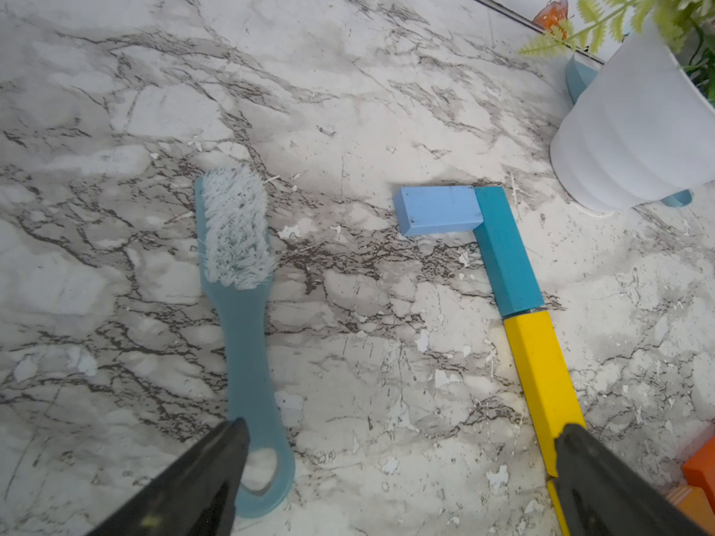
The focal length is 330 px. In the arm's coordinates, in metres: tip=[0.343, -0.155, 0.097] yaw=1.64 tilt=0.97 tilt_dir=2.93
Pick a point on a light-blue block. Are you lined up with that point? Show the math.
Light-blue block: pixel (432, 210)
Going straight down, the gripper lands at: (332, 428)
Error right in the picture ≈ 0.055 m
Error up in the picture ≈ 0.125 m
Picture right, in the arm's axes = (cos(yaw), sin(yaw)) = (cos(1.64), sin(1.64)) = (-0.069, 0.998)
Picture up, in the arm's axes = (-sin(yaw), cos(yaw)) = (-0.998, -0.069)
Move = error right × picture right + error up × picture up = 0.055 × (-0.069, 0.998) + 0.125 × (-0.998, -0.069) = (-0.129, 0.046) m
Goal = tip + move = (0.343, -0.155) + (-0.129, 0.046) = (0.214, -0.109) m
Length of the move = √((-0.129)² + 0.046²) = 0.137 m
Lined up (within 0.02 m)? 0.137 ≥ 0.02, so no
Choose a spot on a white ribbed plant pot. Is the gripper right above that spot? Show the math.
White ribbed plant pot: pixel (642, 143)
Going straight down, the gripper lands at: (332, 428)
Error right in the picture ≈ 0.190 m
Error up in the picture ≈ 0.170 m
Picture right, in the arm's axes = (cos(yaw), sin(yaw)) = (cos(1.64), sin(1.64)) = (-0.069, 0.998)
Picture up, in the arm's axes = (-sin(yaw), cos(yaw)) = (-0.998, -0.069)
Move = error right × picture right + error up × picture up = 0.190 × (-0.069, 0.998) + 0.170 × (-0.998, -0.069) = (-0.183, 0.178) m
Goal = tip + move = (0.343, -0.155) + (-0.183, 0.178) = (0.160, 0.023) m
Length of the move = √((-0.183)² + 0.178²) = 0.255 m
Lined up (within 0.02 m)? 0.255 ≥ 0.02, so no
